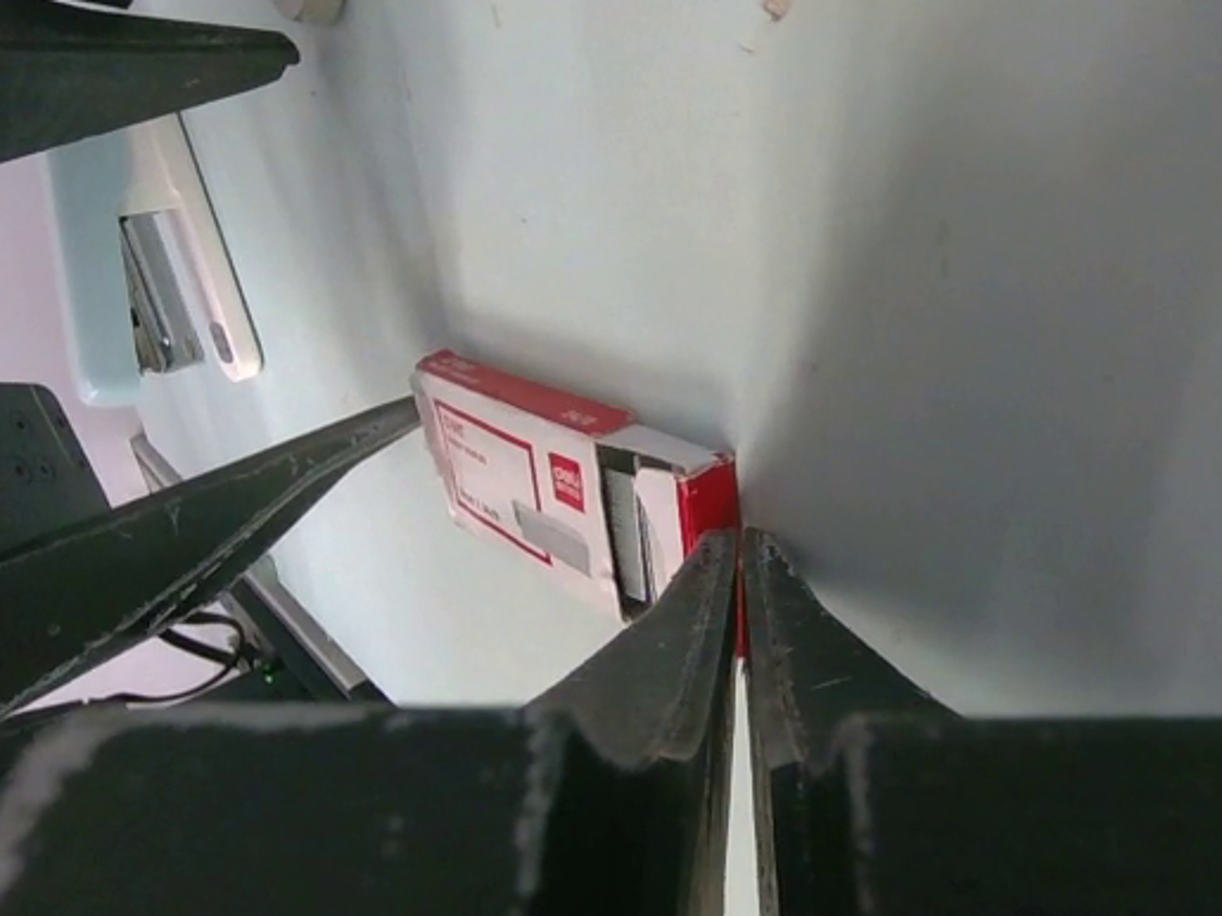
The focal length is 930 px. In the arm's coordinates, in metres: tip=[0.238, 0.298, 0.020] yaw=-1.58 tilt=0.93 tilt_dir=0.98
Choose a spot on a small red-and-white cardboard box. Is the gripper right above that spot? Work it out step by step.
Small red-and-white cardboard box: pixel (596, 497)
Spot straight below the gripper: (744, 547)
Gap right in the image ~ -0.025 m
Gap up in the image ~ 0.004 m
Image right, in the arm's axes = (cos(yaw), sin(yaw)) = (cos(-1.58), sin(-1.58)) = (-0.009, -1.000)
Image up, in the arm's axes = (-sin(yaw), cos(yaw)) = (1.000, -0.009)
Move = gap right * image right + gap up * image up = -0.025 * (-0.009, -1.000) + 0.004 * (1.000, -0.009) = (0.004, 0.025) m
Target = tip + move = (0.238, 0.298) + (0.004, 0.025) = (0.242, 0.323) m
Distance to move = sqrt(0.004**2 + 0.025**2) = 0.025 m
Lined up (within 0.02 m)? 0.025 >= 0.02, so no
